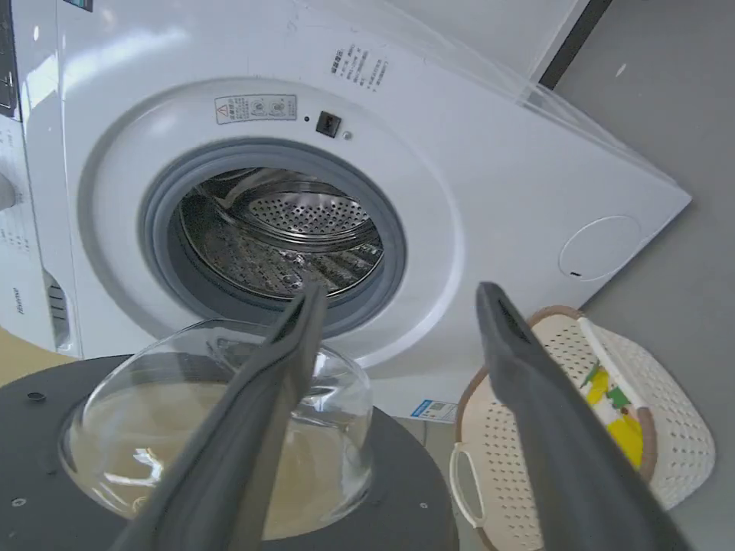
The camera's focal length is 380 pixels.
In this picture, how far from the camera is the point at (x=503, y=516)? Close to 497 millimetres.
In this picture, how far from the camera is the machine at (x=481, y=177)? Close to 406 millimetres.
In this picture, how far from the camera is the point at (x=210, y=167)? Close to 417 millimetres.
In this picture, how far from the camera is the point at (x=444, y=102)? Close to 352 millimetres.
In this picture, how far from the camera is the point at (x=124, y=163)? Close to 417 millimetres.
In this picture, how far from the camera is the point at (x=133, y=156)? Close to 412 millimetres.
